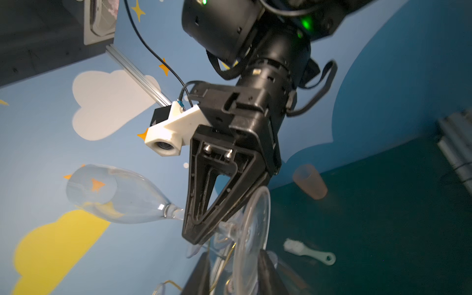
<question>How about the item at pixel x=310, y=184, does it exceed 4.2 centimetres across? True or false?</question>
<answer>True</answer>
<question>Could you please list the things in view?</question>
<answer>There is a black robot arm with a gripper, a small white camera, a clear bottle, a translucent cup, a white-handled utensil, a dish rack-like item with a clear round-edged object, and a wall with clouds and stars.</answer>
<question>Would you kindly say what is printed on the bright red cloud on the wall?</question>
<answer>There's no red cloud; they're white and yellow.</answer>
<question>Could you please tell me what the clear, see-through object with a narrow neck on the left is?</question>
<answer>A clear bottle</answer>
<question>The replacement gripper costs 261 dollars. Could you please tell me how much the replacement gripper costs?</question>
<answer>The replacement gripper costs 261 dollars.</answer>
